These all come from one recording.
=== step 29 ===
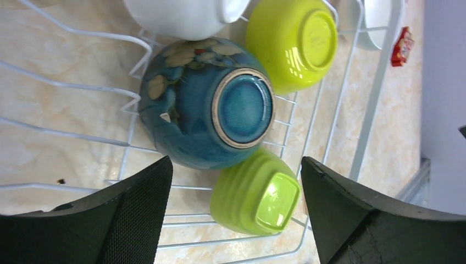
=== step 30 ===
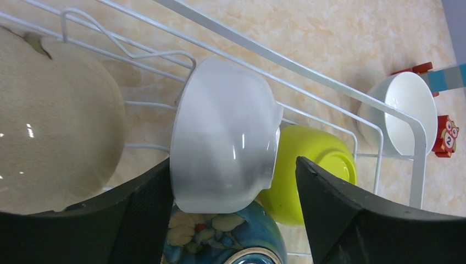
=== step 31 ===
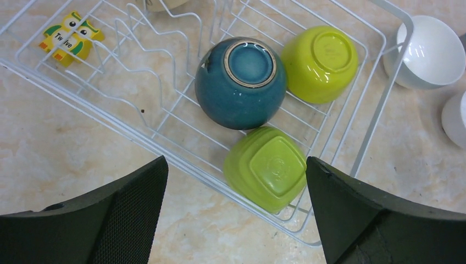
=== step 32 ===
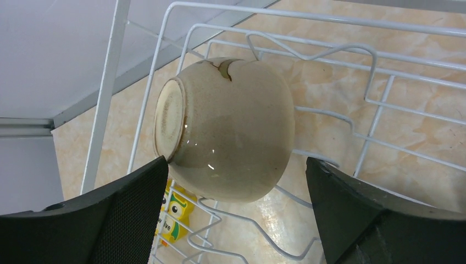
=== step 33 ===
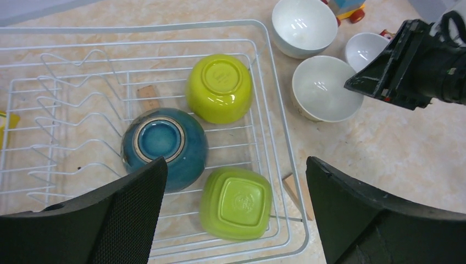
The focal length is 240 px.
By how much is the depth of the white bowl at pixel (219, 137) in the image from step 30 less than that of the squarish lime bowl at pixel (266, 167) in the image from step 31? 14.9 centimetres
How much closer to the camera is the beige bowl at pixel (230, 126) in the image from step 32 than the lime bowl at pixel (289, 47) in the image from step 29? 8.8 centimetres
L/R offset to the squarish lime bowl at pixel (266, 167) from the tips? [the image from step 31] right by 3.3 centimetres
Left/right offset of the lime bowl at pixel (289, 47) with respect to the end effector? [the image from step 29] right by 4.8 centimetres
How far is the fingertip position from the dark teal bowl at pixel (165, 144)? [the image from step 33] 16.6 centimetres
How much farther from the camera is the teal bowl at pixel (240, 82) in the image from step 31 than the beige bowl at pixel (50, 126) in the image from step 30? 15.4 centimetres
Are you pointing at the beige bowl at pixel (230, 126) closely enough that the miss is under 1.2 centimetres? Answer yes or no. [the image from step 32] no
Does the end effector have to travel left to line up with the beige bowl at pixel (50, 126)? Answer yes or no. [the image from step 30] yes
